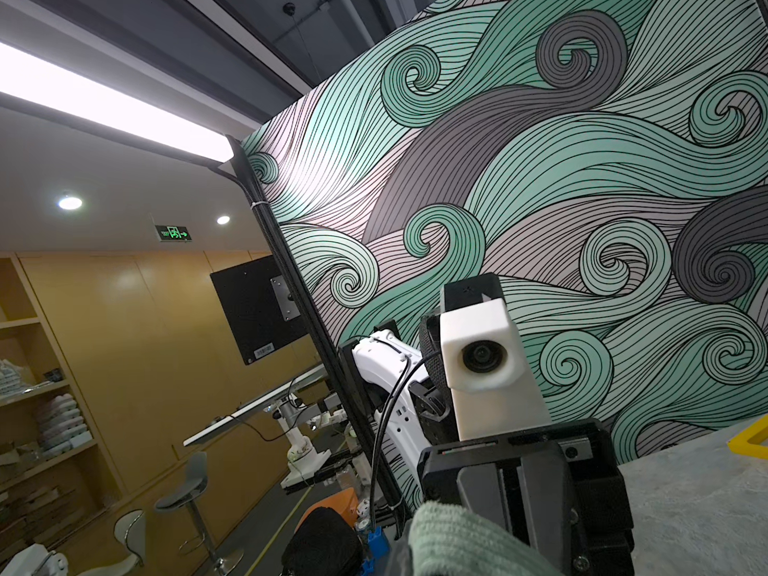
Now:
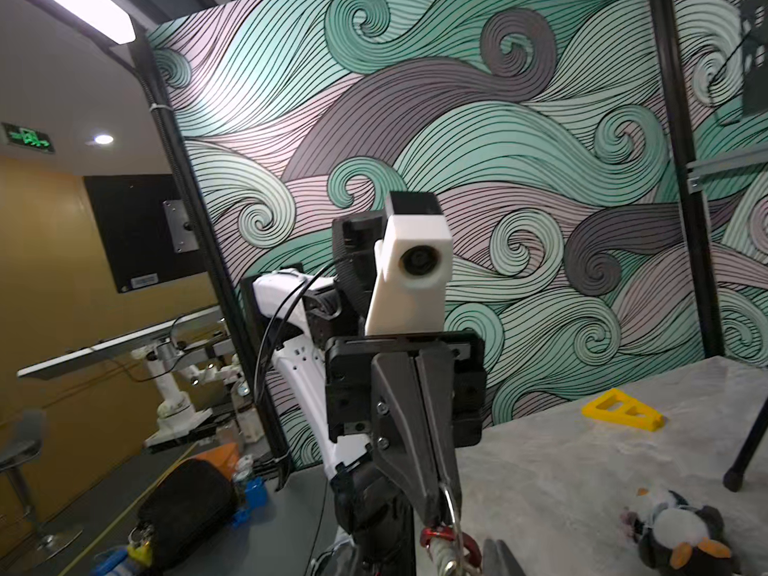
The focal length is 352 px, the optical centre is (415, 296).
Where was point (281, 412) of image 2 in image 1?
[389, 460]
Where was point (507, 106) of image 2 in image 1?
[576, 116]
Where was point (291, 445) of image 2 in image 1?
[403, 492]
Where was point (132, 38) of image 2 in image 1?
[231, 155]
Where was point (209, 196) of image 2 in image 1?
[304, 270]
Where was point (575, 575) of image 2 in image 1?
out of view
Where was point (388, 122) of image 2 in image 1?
[453, 165]
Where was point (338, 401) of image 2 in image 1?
moved
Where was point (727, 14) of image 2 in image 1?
out of view
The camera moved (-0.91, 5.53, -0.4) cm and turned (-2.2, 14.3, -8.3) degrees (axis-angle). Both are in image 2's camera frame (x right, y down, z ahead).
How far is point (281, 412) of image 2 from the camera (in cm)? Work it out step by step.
Same point in image 1: (389, 460)
Lens distortion: small, but non-square pixels can throw off triangulation
Depth ≈ 78.8 cm
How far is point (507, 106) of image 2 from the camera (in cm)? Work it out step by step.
Same point in image 1: (576, 116)
Lens distortion: small, but non-square pixels can throw off triangulation
Depth ≈ 74.6 cm
